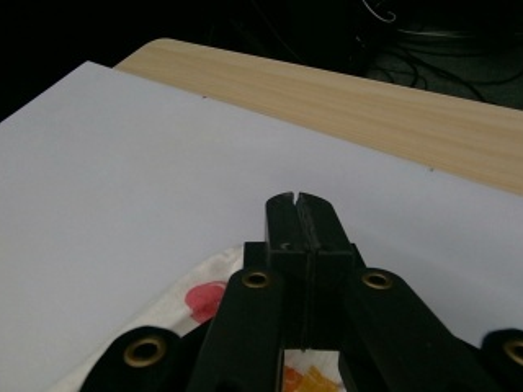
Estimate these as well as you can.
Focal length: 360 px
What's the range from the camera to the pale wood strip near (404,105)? It's about 0.292 m away.
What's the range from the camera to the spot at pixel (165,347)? It's about 0.059 m away.
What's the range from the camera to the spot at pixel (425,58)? It's about 1.387 m away.
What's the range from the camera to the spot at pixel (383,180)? It's about 0.220 m away.
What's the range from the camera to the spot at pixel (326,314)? It's about 0.080 m away.
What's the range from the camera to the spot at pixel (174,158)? It's about 0.279 m away.
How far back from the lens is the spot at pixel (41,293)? I'd say 0.223 m.
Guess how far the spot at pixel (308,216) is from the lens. The spot at pixel (308,216) sits about 0.095 m away.
